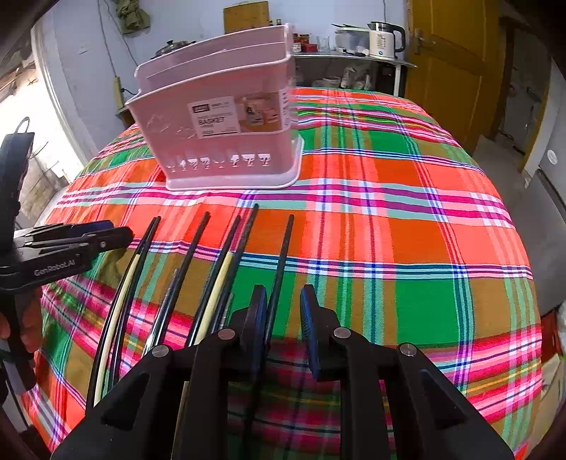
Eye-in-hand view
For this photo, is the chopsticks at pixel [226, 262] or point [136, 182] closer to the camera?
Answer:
That's the chopsticks at pixel [226, 262].
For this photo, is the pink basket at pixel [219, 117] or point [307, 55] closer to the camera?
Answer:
That's the pink basket at pixel [219, 117].
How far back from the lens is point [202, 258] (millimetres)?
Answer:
The depth is 153 millimetres.
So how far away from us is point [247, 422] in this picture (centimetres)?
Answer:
The camera is 8.5 centimetres from point [247, 422].
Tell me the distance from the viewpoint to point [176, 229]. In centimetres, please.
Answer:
Its depth is about 17.2 centimetres.
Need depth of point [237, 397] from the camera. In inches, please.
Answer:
Estimated at 3.7 inches.
